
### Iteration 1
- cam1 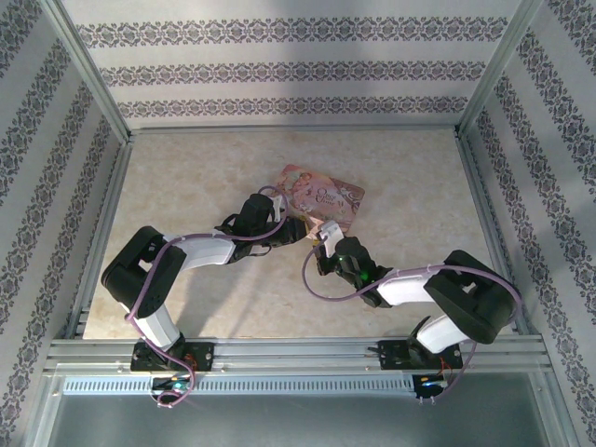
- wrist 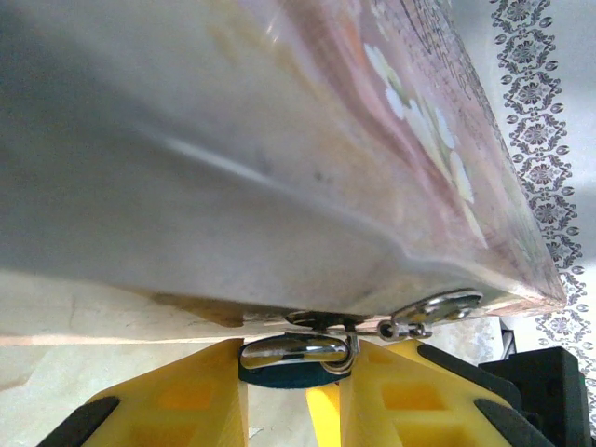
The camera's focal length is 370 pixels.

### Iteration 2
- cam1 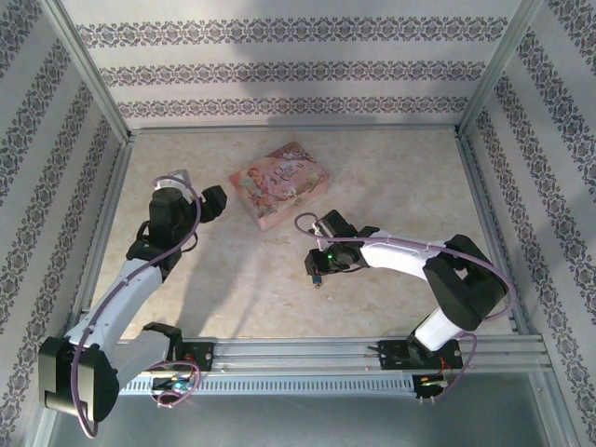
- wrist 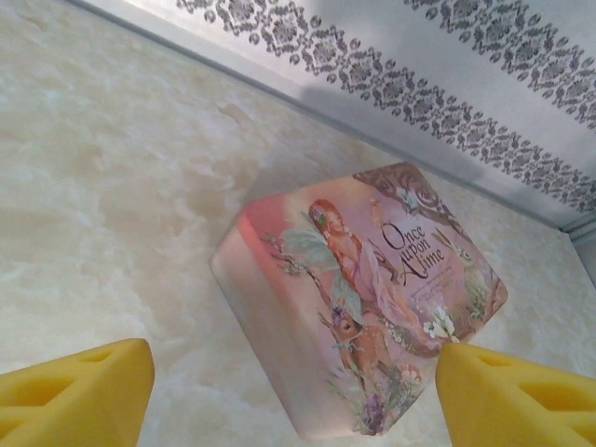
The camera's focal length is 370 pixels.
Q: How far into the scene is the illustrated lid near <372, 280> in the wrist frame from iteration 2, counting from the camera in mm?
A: 290 millimetres
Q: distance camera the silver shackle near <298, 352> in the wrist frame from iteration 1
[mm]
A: 71 millimetres
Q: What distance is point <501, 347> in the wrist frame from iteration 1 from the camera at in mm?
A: 553 millimetres
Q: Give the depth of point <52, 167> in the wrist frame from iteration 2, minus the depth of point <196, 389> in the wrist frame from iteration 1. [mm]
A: 228 millimetres
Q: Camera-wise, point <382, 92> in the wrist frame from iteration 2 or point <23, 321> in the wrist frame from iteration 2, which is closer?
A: point <23, 321> in the wrist frame from iteration 2
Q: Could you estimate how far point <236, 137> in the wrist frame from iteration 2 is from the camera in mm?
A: 423 millimetres
